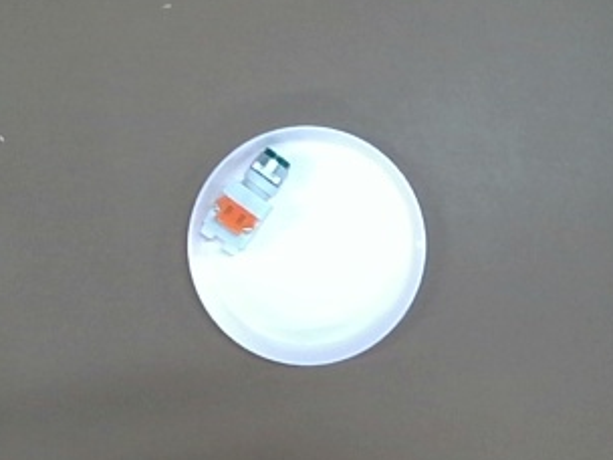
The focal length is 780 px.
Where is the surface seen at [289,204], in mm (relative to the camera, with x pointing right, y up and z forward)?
(-13, 19, 627)

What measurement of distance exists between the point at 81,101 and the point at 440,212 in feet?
0.973

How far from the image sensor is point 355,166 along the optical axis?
0.624m

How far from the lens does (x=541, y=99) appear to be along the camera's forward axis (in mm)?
623

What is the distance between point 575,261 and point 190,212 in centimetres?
30.9

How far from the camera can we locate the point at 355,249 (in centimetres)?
62.3

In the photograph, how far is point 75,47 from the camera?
63.6 cm

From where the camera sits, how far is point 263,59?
0.631 meters

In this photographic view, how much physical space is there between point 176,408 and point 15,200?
0.210 metres

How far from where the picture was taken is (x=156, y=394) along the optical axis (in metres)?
0.626

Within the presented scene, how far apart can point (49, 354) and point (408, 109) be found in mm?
348

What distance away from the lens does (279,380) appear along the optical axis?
24.55 inches

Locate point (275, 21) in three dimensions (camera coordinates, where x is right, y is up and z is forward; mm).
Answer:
(-24, 160, 631)

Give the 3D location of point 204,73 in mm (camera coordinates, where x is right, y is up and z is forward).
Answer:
(-79, 121, 632)

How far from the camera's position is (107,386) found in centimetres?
62.8

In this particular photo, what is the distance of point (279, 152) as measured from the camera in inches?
24.57

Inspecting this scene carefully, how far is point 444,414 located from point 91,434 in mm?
289

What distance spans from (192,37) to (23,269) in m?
0.228
